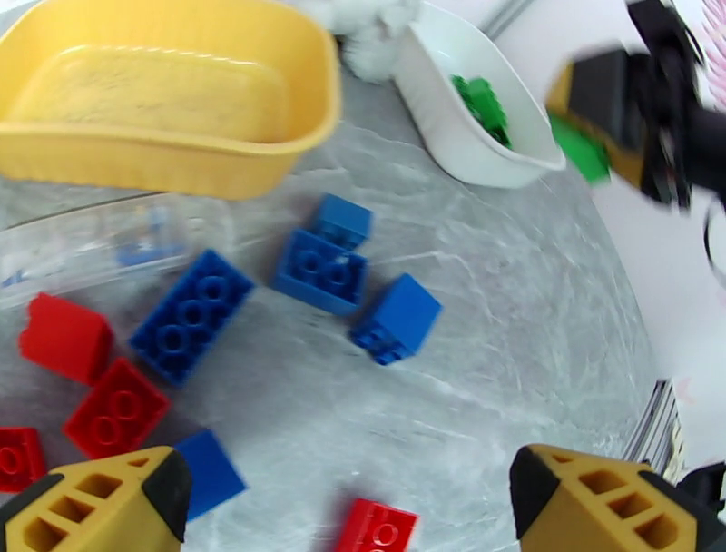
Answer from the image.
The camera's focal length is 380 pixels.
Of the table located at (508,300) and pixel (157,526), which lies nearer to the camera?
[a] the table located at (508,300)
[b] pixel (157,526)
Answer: b
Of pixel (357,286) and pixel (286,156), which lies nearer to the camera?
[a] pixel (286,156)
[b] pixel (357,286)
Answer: a
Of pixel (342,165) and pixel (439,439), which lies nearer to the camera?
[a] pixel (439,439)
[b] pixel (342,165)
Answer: a
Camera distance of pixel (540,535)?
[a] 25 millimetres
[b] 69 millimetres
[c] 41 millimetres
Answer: b
